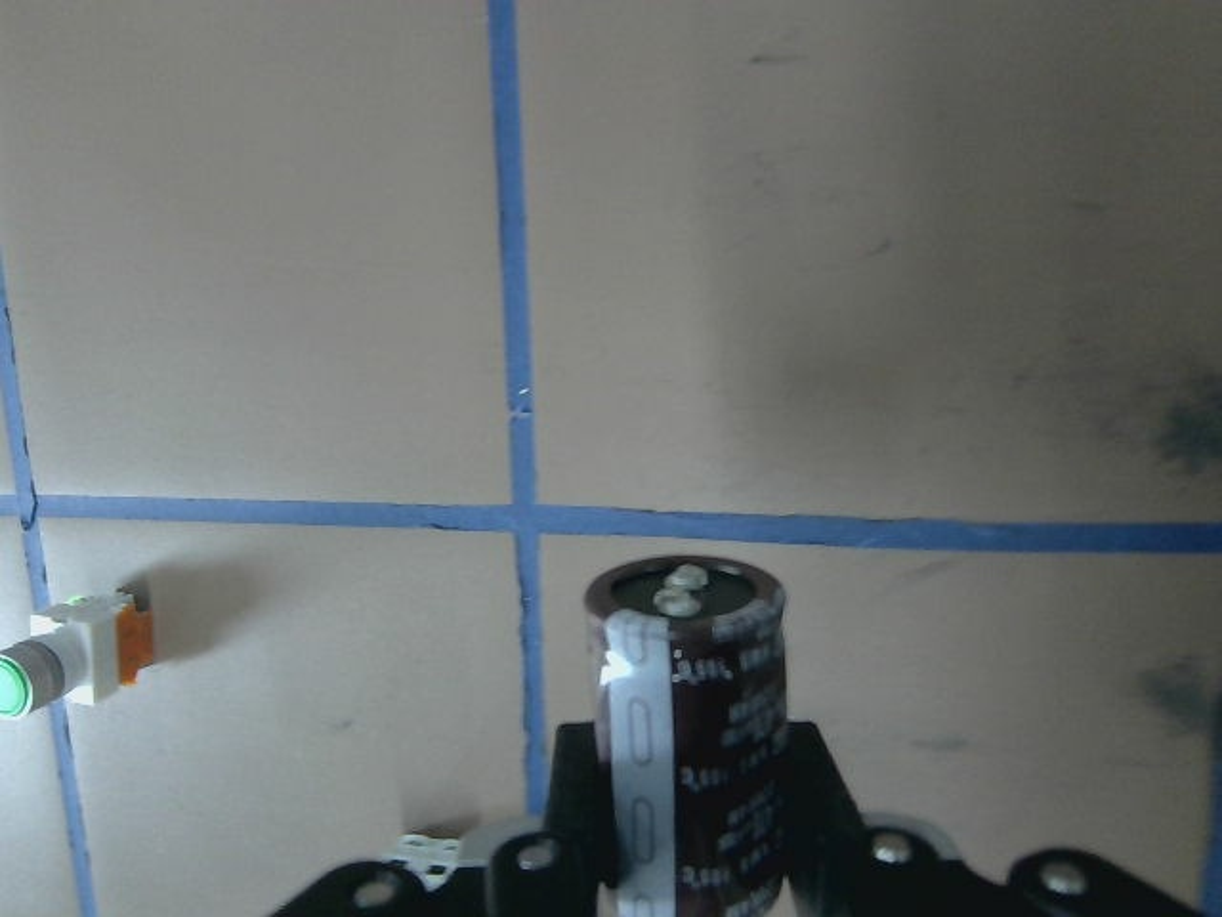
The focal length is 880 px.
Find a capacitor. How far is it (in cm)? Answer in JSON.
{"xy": [684, 629], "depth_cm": 12.5}
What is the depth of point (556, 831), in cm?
11.9
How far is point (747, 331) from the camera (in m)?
0.301
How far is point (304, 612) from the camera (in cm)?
36.4
